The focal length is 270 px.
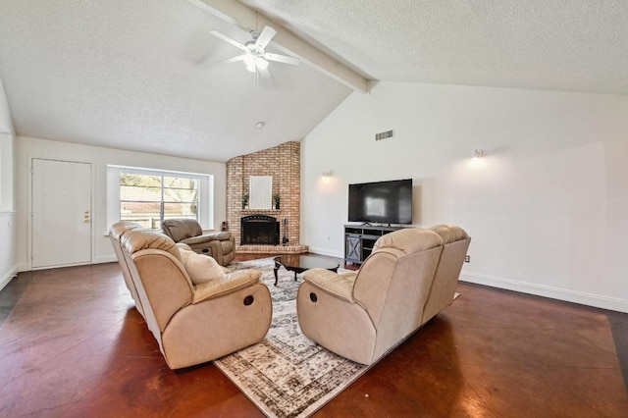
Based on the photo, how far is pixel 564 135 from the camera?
11.2ft

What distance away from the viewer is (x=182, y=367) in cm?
183

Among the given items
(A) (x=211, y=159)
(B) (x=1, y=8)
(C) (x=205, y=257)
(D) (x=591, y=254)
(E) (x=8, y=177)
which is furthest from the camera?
(A) (x=211, y=159)

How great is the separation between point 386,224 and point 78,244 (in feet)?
19.6

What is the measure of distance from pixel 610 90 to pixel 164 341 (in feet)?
16.3

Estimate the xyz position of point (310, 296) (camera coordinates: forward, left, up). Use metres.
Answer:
(2.15, 0.03, -0.71)

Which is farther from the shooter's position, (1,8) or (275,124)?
(275,124)

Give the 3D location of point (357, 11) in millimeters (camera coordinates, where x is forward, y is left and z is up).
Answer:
(2629, -429, 1941)

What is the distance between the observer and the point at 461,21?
2.34 metres

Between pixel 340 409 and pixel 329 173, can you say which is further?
pixel 329 173

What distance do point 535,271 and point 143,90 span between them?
6.19 metres

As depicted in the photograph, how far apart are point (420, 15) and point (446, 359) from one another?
115 inches

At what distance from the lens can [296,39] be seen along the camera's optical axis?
12.5 feet

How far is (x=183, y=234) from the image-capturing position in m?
4.96

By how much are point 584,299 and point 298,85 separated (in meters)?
5.23

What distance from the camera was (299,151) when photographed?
726 cm

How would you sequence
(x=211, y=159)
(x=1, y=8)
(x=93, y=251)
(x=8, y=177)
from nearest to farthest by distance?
(x=1, y=8) → (x=8, y=177) → (x=93, y=251) → (x=211, y=159)

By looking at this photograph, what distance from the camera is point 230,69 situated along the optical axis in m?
4.11

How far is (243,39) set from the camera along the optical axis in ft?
12.2

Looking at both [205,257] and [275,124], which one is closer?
[205,257]

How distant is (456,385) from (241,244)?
19.5 feet

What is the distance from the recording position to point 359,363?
1.94 meters

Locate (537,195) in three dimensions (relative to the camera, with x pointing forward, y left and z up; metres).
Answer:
(3.61, -3.01, 0.18)
